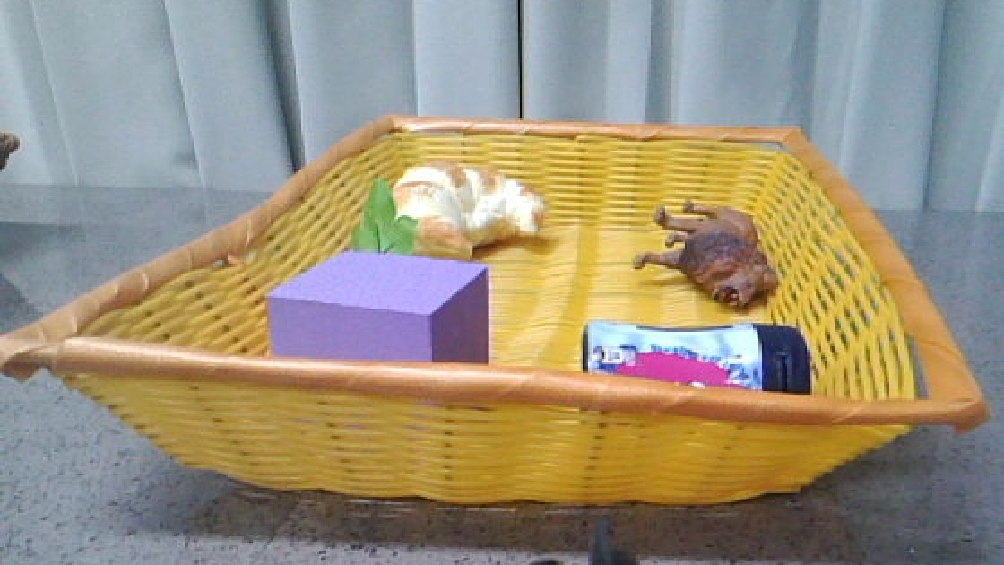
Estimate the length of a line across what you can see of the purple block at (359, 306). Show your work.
Actual size ≈ 8.0 cm
Endpoints: (269, 304), (488, 309)
Apparent size = √((488 - 269)² + (309 - 304)²) = 219 px
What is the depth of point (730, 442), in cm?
26.4
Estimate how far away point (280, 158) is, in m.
0.762
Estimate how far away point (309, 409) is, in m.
0.262
